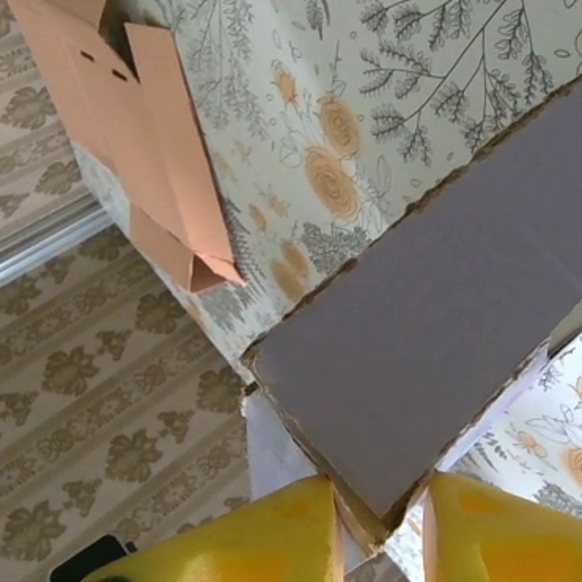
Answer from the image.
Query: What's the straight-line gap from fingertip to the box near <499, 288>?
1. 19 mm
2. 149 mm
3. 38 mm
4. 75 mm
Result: 3.
